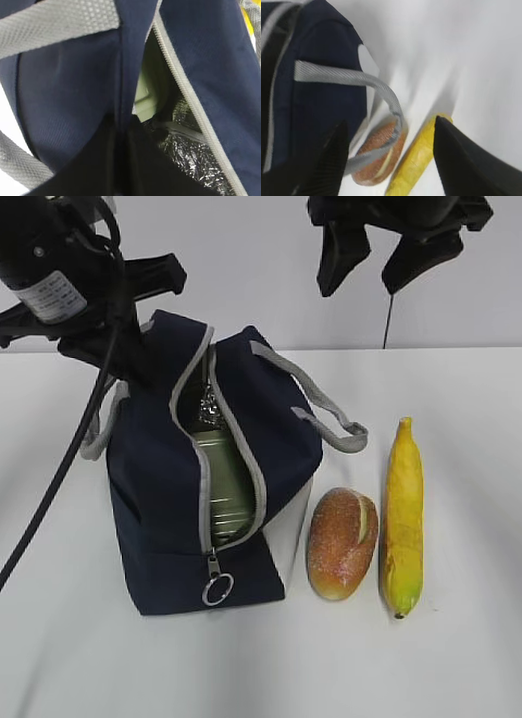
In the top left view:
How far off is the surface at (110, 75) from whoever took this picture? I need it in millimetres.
108 mm

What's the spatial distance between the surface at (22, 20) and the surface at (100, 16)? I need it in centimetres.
3.0 cm

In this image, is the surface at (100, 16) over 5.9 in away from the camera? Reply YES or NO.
NO

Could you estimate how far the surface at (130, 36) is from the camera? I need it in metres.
0.097 m

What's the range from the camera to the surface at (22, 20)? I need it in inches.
3.8 in

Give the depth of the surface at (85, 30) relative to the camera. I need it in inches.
3.8 in

